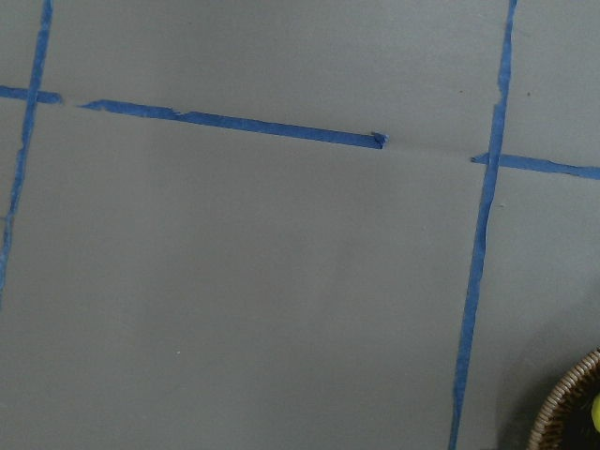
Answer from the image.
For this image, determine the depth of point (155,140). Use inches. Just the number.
14.5
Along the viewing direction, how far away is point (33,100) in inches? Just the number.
14.8
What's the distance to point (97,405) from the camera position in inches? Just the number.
14.4
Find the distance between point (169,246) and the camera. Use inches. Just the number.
14.4
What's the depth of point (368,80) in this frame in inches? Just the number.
14.3
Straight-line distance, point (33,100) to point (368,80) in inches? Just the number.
11.4
